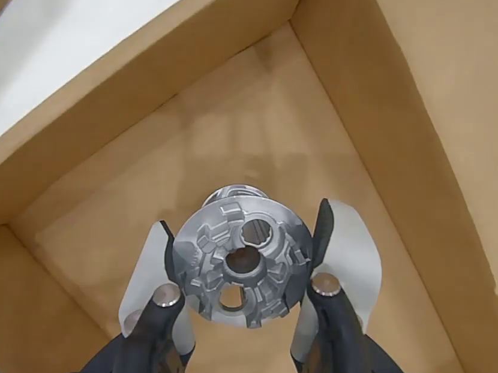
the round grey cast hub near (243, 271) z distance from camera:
112 mm.
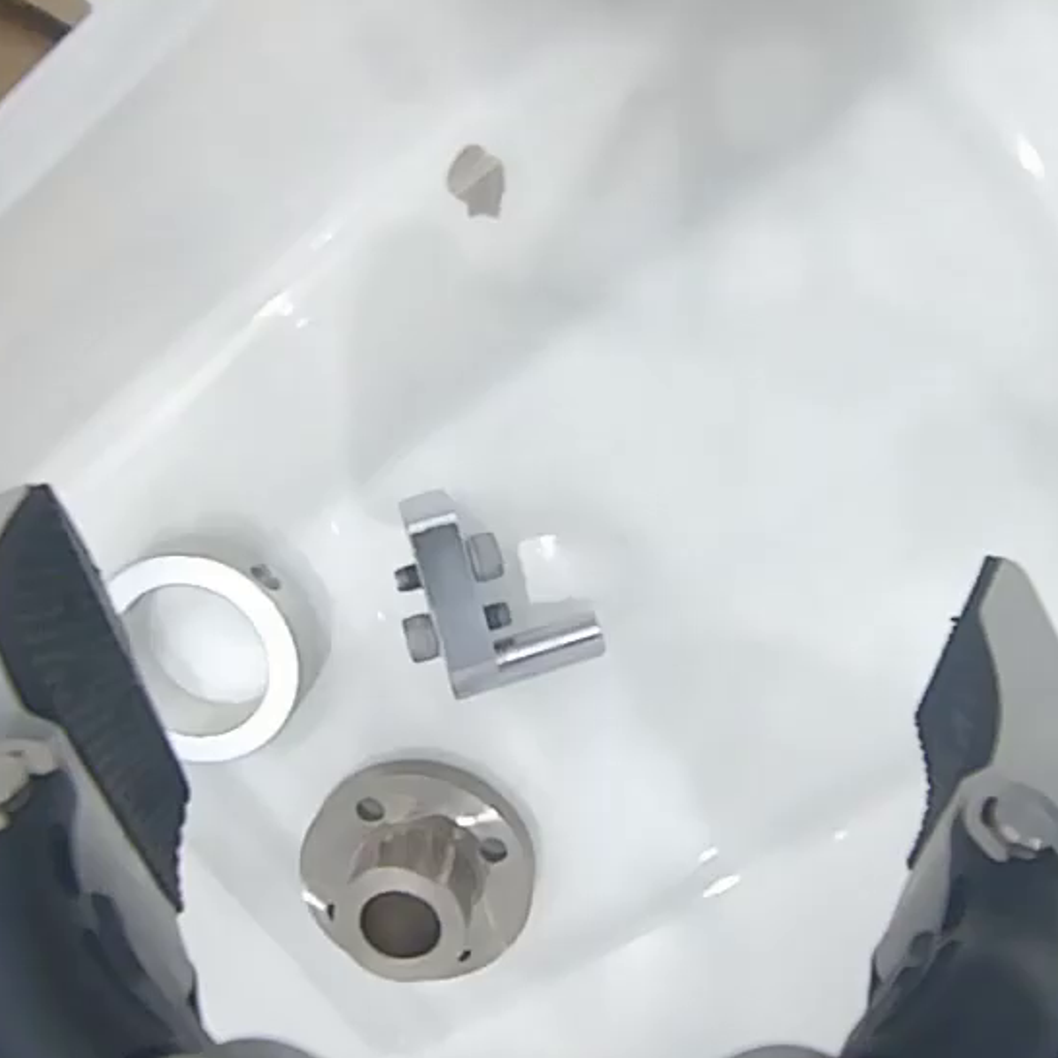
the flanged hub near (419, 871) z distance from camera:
204 mm.
